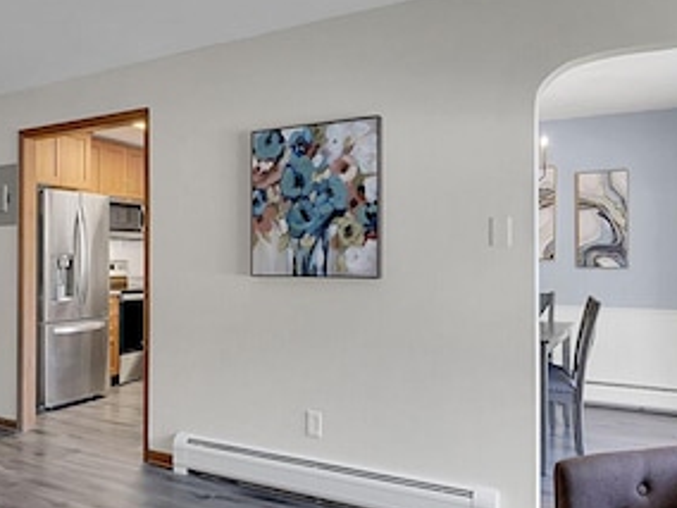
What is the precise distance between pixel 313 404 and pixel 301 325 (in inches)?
16.4

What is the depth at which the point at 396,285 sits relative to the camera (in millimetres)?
3457

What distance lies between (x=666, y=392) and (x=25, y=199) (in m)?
5.32

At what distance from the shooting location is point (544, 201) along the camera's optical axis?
21.6 feet

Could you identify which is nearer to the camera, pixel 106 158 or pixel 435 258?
pixel 435 258

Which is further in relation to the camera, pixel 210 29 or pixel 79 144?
pixel 79 144

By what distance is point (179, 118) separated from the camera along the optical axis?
398 cm

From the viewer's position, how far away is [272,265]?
369 centimetres

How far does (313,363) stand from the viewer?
144 inches

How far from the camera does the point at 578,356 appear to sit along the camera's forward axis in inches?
175

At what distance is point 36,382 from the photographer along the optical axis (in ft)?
16.2

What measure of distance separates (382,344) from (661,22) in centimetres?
182

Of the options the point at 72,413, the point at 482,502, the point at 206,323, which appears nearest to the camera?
the point at 482,502

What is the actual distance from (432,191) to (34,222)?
119 inches

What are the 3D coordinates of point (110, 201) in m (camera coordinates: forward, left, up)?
(5.94, 2.11, 0.48)

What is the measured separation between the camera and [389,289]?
347cm

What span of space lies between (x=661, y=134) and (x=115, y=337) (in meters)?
5.06

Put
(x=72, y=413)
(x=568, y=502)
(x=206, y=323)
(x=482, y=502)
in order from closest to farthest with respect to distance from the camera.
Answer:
(x=568, y=502)
(x=482, y=502)
(x=206, y=323)
(x=72, y=413)

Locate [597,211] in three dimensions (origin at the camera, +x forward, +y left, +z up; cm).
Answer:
(644, -217, 39)

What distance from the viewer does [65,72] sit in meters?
4.28

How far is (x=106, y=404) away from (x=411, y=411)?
314 centimetres

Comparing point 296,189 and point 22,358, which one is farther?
point 22,358

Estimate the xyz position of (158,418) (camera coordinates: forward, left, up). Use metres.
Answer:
(4.05, 1.12, -1.01)
